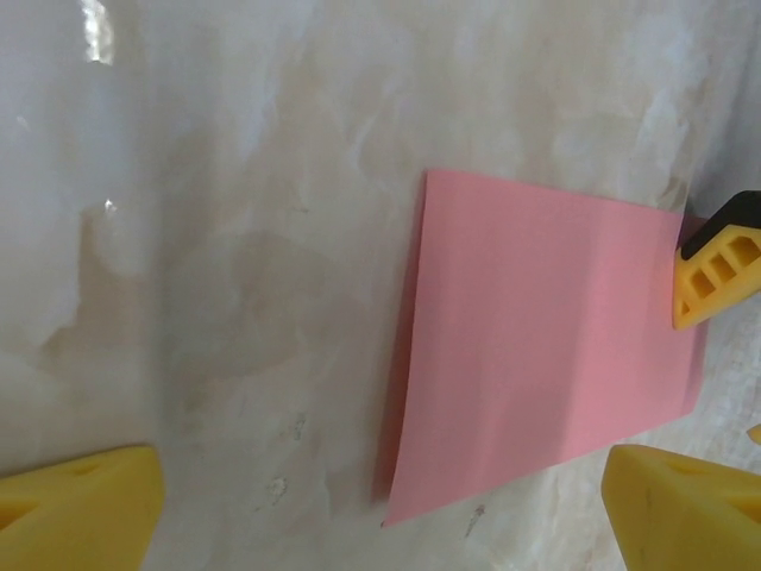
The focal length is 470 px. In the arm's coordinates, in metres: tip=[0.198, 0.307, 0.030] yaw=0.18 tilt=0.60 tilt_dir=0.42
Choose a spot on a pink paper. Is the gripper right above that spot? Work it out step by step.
Pink paper: at (551, 356)
Spot straight below the gripper: (329, 414)
Offset right in the image ≈ 0.084 m
Offset up in the image ≈ -0.008 m (as if seen from straight overhead; perspective puts the point's pixel above the landing spot)
Image right, in the arm's axes = (cos(yaw), sin(yaw)) = (cos(0.18), sin(0.18)) = (0.984, 0.179)
Image up, in the arm's axes = (-sin(yaw), cos(yaw)) = (-0.179, 0.984)
Move = offset right × image right + offset up × image up = 0.084 × (0.984, 0.179) + (-0.008) × (-0.179, 0.984) = (0.084, 0.007) m
Goal = tip + move = (0.198, 0.307) + (0.084, 0.007) = (0.282, 0.314) m
Length of the move = √(0.084² + 0.007²) = 0.084 m
Lined up (within 0.02 m)? 0.084 ≥ 0.02, so no
